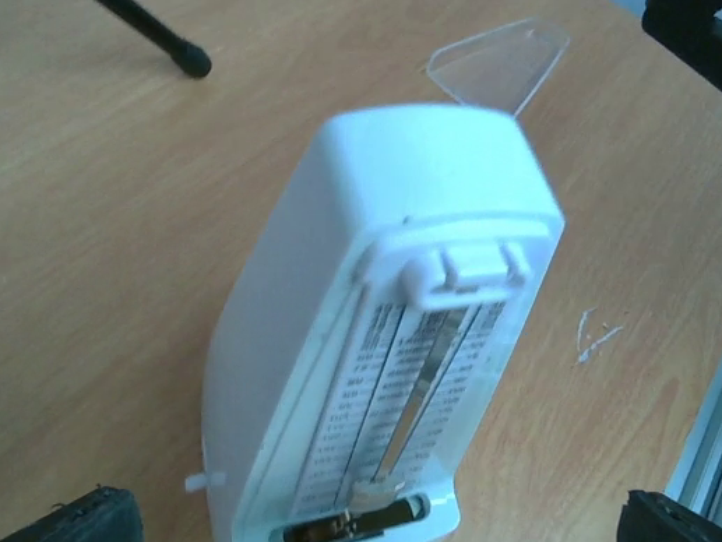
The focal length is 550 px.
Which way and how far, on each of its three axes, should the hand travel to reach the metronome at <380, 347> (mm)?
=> Shift 0 mm right, 24 mm up and 20 mm forward.
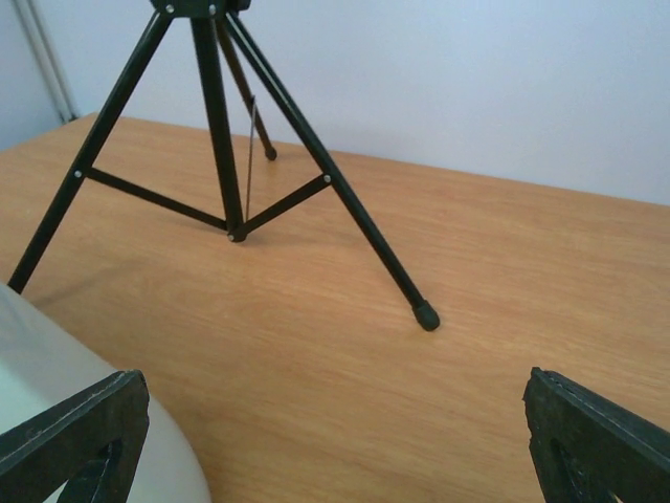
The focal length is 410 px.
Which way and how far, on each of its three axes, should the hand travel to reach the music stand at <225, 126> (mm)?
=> Shift 99 mm left, 10 mm up and 308 mm forward.
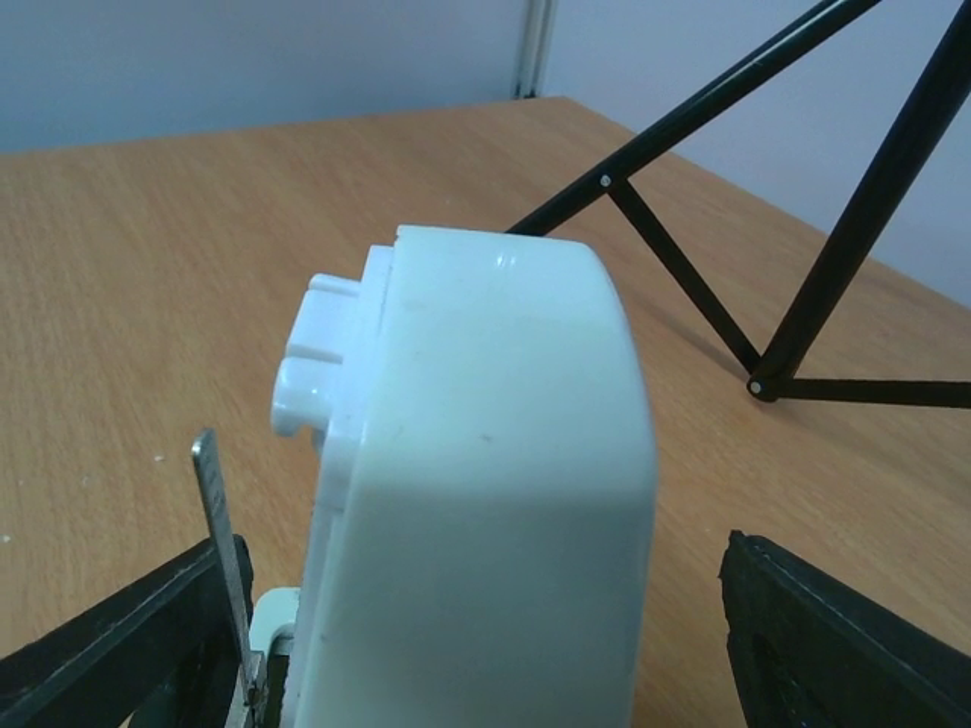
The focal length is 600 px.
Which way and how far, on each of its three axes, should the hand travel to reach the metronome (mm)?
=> Shift 0 mm right, 43 mm up and 33 mm back.
